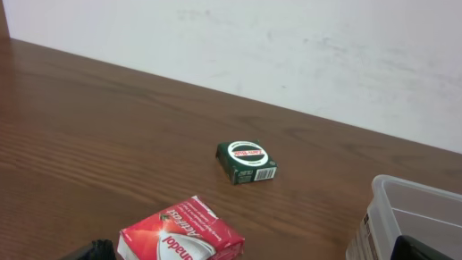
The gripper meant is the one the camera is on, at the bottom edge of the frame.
How far does the hand have to reach forward to get level with the green box at [247, 163]? No need to be exact.
259 millimeters.
In the direction the gripper is pointing, how far off is the red Panadol box at [178, 246]? No need to be exact.
109 millimeters.
What's the sideways correction so the jaws line up with the red Panadol box at [178, 246]? No need to be exact.
Left: 56 millimeters.
